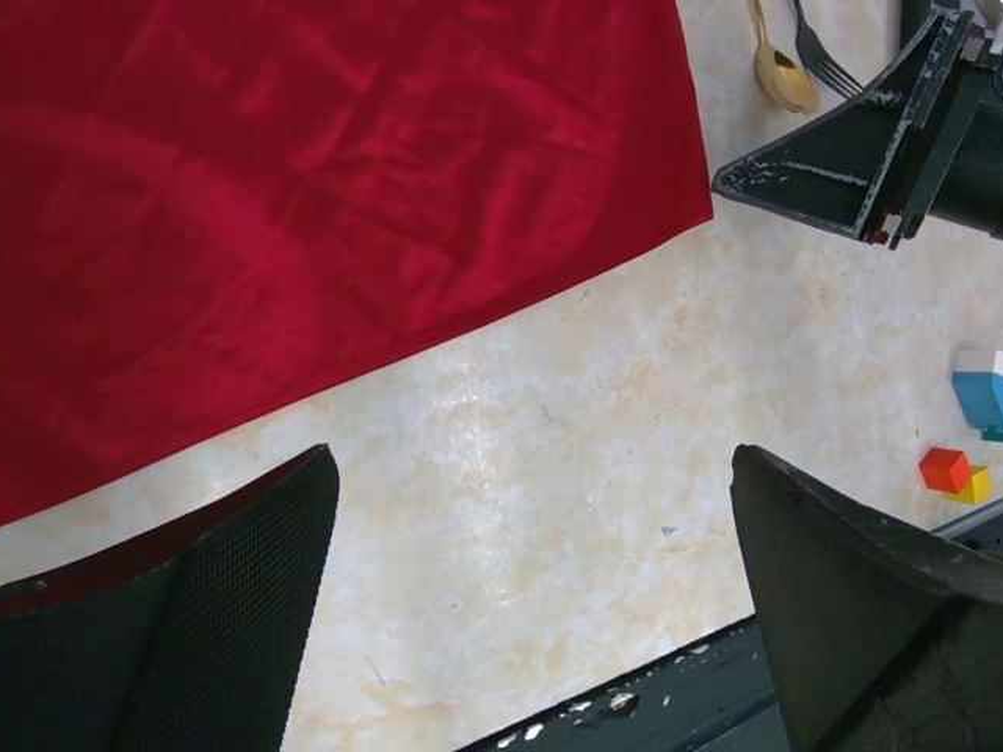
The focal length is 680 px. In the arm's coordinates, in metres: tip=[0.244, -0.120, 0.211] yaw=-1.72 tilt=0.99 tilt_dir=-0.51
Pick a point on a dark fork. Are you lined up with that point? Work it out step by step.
Dark fork: at (815, 61)
Going straight down, the gripper lands at: (337, 425)
Offset right in the image ~ 0.321 m
Offset up in the image ~ 0.248 m
Image right, in the arm's axes = (cos(yaw), sin(yaw)) = (cos(-1.72), sin(-1.72)) = (-0.149, -0.989)
Image up, in the arm's axes = (-sin(yaw), cos(yaw)) = (0.989, -0.149)
Move = offset right * image right + offset up * image up = 0.321 * (-0.149, -0.989) + 0.248 * (0.989, -0.149) = (0.197, -0.354) m
New position = tip + move = (0.244, -0.120) + (0.197, -0.354) = (0.441, -0.474) m
Length of the move = sqrt(0.197**2 + (-0.354)**2) = 0.405 m
Lined up (within 0.02 m)? 0.405 >= 0.02, so no
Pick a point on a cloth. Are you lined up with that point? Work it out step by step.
Cloth: at (207, 196)
Going straight down, the gripper lands at: (337, 425)
Offset right in the image ~ -0.059 m
Offset up in the image ~ 0.100 m
Image right, in the arm's axes = (cos(yaw), sin(yaw)) = (cos(-1.72), sin(-1.72)) = (-0.149, -0.989)
Image up, in the arm's axes = (-sin(yaw), cos(yaw)) = (0.989, -0.149)
Move = offset right * image right + offset up * image up = -0.059 * (-0.149, -0.989) + 0.100 * (0.989, -0.149) = (0.108, 0.043) m
New position = tip + move = (0.244, -0.120) + (0.108, 0.043) = (0.352, -0.077) m
Length of the move = sqrt(0.108**2 + 0.043**2) = 0.116 m
Lined up (within 0.02 m)? 0.116 >= 0.02, so no
